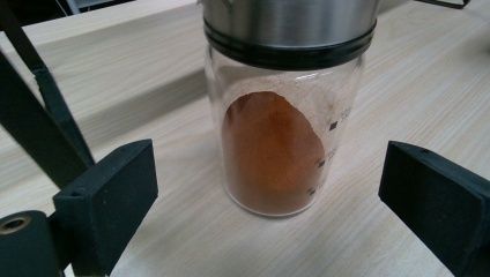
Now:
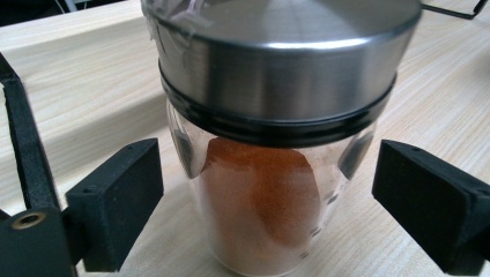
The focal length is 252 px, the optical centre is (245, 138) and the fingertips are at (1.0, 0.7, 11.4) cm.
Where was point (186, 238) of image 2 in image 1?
[210, 190]
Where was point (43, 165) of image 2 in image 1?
[79, 138]
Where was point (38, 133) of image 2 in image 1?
[71, 113]
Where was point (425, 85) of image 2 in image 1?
[418, 66]
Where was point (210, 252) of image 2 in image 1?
[231, 199]
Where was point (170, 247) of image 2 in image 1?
[196, 197]
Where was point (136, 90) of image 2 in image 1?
[155, 76]
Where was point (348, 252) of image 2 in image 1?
[348, 197]
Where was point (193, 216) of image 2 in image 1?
[216, 171]
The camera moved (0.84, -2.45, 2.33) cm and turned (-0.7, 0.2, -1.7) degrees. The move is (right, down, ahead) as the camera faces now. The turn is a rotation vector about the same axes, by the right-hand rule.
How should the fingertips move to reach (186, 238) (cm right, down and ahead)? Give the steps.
Match in image 1: (210, 190)
Lens distortion: small
Without the rotation = (210, 190) rotated by (0.7, -0.2, 1.7) degrees = (208, 186)
Shift in y = 186 - 238 = -52 px
Pixels from centre = 186 - 138 = 48 px
Depth = (focal length * move down - pixels from centre * move ahead) / shift = (252 * (-2.45) - 48 * 2.33) / (-52) = (-617.4 - 111.84) / (-52) = -729.24 / (-52) = 14.0 cm
Right of the camera = (x - centre x) * depth / focal length = (186 - 245) * 14.0 / 252 = -3.3 cm
Down from the camera = (y - centre y) * depth / focal length = (238 - 138) * 14.0 / 252 = 5.6 cm
Offset = (right, down, depth) - fingertips = (-3.3, 5.6, 14.0) - (1.0, 0.7, 11.4) = (-4.3, 4.9, 2.6) cm
Between the fingers? no
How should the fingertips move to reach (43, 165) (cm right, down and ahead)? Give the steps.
Match in image 1: (79, 138)
Lens distortion: small
Without the rotation = (79, 138) rotated by (0.7, -0.2, 1.7) degrees = (78, 130)
Shift in x = 78 - 43 = 35 px
Pixels from centre = 78 - 245 = -167 px
Depth = (focal length * move right - pixels from centre * move ahead) / shift = (252 * 0.84 - (-167) * 2.33) / 35 = (211.68 - (-389.11)) / 35 = 600.79 / 35 = 17.2 cm
Right of the camera ~ -14.0 cm
Down from the camera ~ 1.9 cm
Offset = (right, down, depth) - fingertips = (-14.0, 1.9, 17.2) - (1.0, 0.7, 11.4) = (-15.0, 1.2, 5.8) cm
Between the fingers? no
